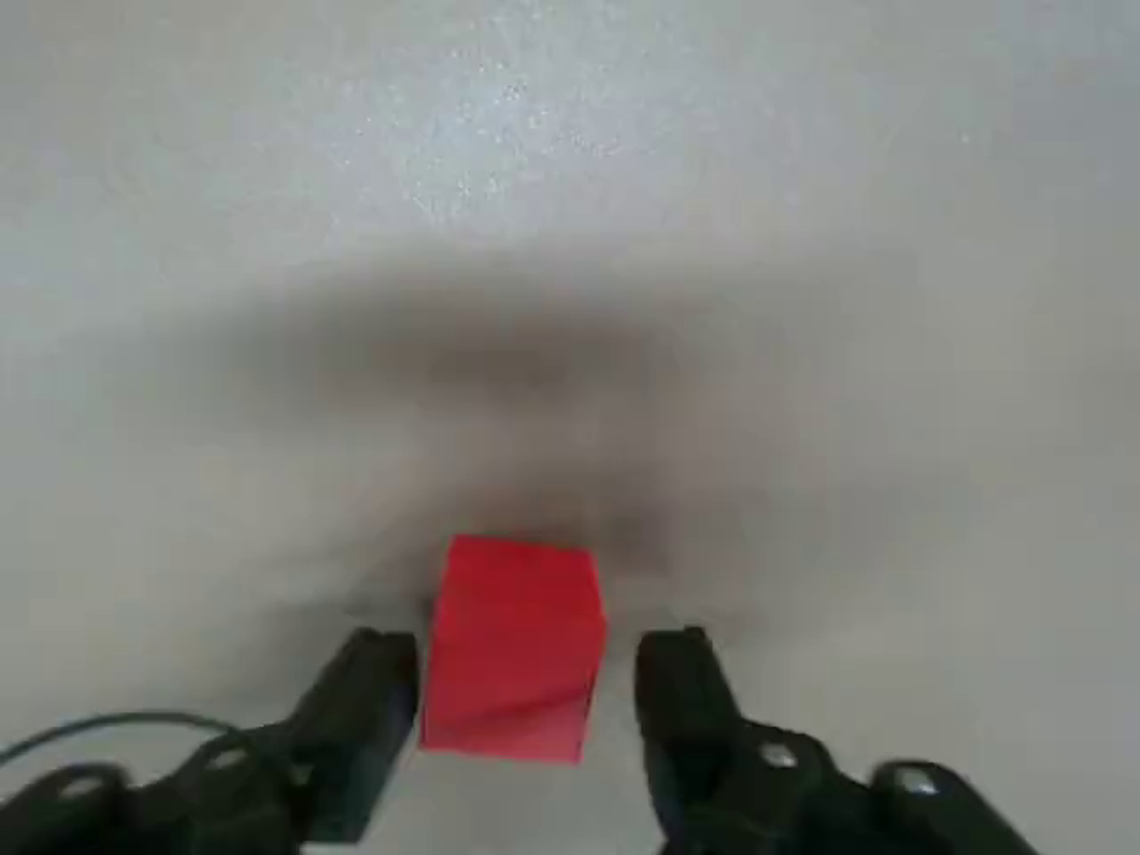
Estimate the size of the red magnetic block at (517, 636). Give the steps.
Actual span ≈ 4.6 cm
Endpoints: (504, 756), (529, 543)
Apparent span = sqrt((529 - 504)^2 + (756 - 543)^2) = 214 px
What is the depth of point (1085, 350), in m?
0.165
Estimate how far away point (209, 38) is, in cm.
13.2
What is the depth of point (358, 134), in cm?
13.9
